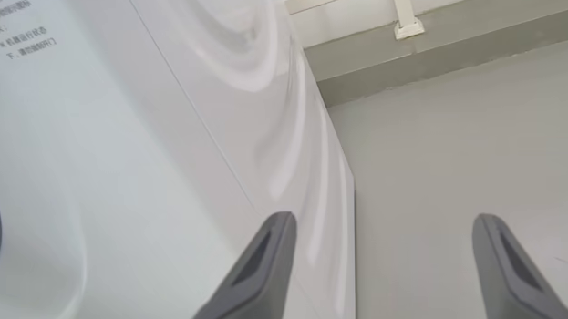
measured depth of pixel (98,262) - 35.0 cm
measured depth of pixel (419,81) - 108.0 cm
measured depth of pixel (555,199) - 61.1 cm
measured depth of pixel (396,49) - 110.9 cm
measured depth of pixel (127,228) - 32.7 cm
